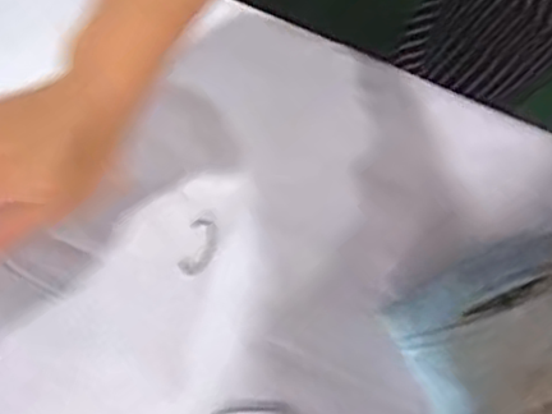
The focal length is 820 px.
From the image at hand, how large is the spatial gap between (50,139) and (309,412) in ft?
0.62

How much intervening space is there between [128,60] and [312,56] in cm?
14.3

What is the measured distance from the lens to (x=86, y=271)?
1.418 ft

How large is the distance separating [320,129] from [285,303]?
0.345 feet

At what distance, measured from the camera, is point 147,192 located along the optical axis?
1.483ft

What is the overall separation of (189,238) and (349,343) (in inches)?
3.95

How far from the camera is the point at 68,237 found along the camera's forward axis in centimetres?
43.4

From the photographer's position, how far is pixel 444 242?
0.47 metres

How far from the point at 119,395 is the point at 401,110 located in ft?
0.76

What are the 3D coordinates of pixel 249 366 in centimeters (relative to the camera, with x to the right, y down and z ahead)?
(-1.4, 8.2, 42.8)

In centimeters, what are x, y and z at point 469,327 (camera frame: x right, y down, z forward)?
(9.2, 5.9, 42.1)

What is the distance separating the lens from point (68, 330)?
0.42 m

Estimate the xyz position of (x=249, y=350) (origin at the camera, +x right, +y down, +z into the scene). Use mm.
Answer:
(-14, 75, 431)

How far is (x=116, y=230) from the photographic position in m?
0.44

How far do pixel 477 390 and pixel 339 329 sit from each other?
7.3 centimetres

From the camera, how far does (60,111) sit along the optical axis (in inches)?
15.19

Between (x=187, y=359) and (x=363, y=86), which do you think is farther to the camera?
(x=363, y=86)

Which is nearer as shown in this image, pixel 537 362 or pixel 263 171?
pixel 537 362

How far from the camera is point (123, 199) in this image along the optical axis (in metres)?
0.45

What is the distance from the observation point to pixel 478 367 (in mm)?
414
